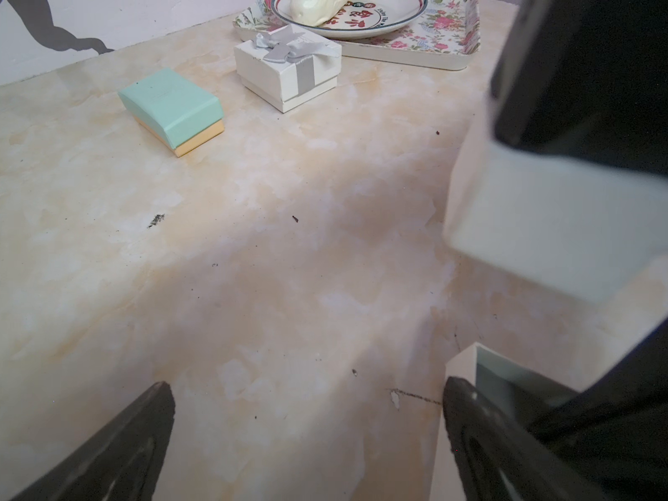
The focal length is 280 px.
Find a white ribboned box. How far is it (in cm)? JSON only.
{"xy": [289, 82], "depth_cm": 25.1}
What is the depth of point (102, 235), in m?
0.19
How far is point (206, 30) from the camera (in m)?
0.39
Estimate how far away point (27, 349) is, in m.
0.15
